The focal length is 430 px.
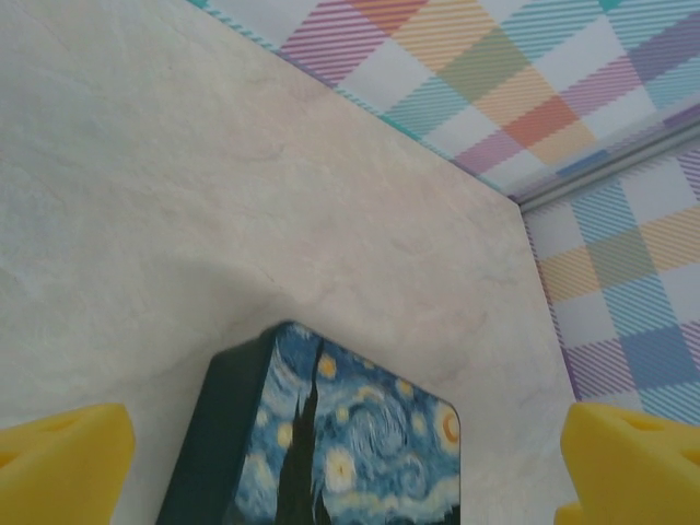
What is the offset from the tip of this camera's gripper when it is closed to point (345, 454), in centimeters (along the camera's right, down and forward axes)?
(0.0, 6.9, 14.2)

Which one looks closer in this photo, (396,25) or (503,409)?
(396,25)

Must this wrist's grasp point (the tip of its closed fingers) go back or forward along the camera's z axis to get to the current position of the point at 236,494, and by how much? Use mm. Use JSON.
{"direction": "forward", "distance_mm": 94}

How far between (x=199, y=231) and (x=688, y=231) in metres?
0.76

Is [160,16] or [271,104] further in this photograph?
[271,104]

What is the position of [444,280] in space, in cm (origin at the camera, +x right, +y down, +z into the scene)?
(12.4, 2.0, 53.1)

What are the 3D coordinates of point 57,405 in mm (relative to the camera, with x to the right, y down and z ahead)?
(-144, 71, 214)

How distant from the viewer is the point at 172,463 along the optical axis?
9.53 inches

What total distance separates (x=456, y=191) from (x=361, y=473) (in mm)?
496

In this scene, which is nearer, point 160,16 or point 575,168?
point 160,16

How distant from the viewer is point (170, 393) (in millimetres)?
255

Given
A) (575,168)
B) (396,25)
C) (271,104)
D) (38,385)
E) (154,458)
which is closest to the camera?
(38,385)

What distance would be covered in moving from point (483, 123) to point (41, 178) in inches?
22.37

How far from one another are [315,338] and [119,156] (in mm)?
180

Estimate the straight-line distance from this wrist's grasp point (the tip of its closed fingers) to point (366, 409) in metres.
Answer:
0.17

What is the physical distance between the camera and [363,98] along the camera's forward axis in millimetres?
554

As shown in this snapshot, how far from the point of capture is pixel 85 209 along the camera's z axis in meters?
0.26

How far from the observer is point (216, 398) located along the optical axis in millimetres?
244

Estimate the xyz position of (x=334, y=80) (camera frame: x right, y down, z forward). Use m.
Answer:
(-0.012, -0.222, 0.518)

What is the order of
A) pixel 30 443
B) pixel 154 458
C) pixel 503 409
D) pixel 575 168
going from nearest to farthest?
pixel 30 443 → pixel 154 458 → pixel 503 409 → pixel 575 168

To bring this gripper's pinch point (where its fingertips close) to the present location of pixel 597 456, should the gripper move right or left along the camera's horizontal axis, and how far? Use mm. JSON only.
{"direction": "right", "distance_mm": 48}

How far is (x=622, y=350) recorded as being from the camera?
0.72 meters

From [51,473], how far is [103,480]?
0.02m

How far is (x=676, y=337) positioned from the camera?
0.67 meters

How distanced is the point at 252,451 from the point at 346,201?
292 millimetres

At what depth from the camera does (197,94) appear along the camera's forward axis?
0.35 meters

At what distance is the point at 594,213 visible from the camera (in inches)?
31.23
